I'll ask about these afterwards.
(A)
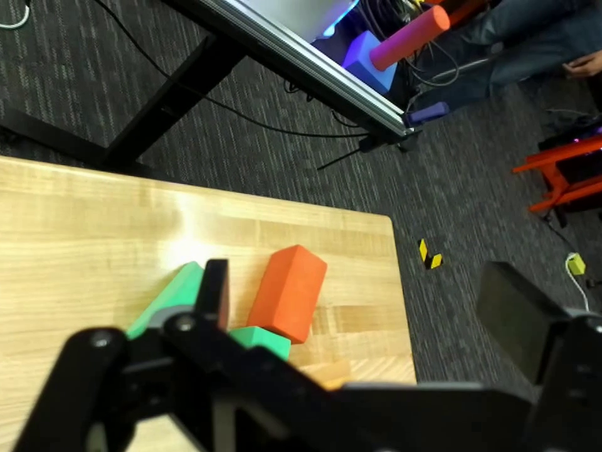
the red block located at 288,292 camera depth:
371 mm.
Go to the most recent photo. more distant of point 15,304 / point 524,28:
Point 524,28.
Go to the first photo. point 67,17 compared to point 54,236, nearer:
Point 54,236.
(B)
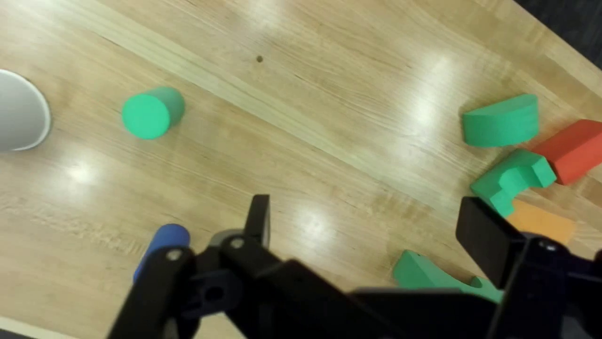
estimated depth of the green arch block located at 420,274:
397 mm.
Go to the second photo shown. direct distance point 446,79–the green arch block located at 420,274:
220 mm.
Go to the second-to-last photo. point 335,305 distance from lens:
453 mm.
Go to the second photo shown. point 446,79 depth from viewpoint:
377 mm.
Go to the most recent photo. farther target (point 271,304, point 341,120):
Point 341,120.
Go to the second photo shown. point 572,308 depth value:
112 mm.
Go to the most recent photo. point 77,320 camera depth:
408 mm.
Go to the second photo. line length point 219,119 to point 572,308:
316 mm.
